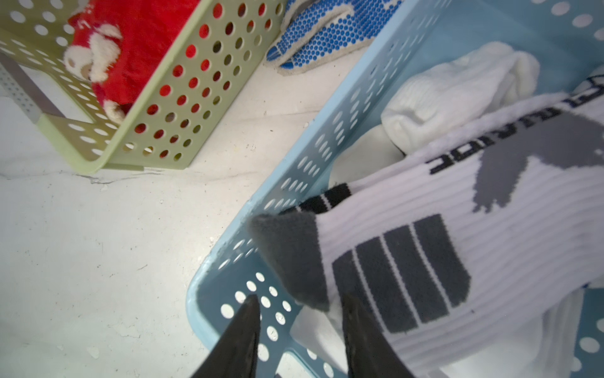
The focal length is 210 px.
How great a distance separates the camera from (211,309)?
0.393ft

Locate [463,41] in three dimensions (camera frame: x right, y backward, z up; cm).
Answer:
(13.0, -16.6, 10.4)

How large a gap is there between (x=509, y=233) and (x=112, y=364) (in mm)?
352

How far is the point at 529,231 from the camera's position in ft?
0.314

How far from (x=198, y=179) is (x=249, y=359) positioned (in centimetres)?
17.0

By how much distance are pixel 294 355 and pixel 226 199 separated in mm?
132

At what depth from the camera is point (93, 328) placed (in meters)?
0.228

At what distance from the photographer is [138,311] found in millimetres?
219

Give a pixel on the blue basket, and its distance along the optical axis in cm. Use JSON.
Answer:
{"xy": [294, 170], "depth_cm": 11.8}

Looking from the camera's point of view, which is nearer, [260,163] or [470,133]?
[470,133]

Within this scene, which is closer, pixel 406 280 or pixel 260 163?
pixel 406 280

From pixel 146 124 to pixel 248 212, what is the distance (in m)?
0.100

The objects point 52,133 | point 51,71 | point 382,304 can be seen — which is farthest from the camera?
point 51,71

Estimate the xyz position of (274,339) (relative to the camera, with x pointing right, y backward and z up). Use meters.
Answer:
(-0.015, -0.134, -0.091)

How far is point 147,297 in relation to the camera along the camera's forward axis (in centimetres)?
21.7

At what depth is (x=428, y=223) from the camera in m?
0.096

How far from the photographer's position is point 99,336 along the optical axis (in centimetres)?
22.6

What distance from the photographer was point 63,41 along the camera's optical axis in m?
0.227
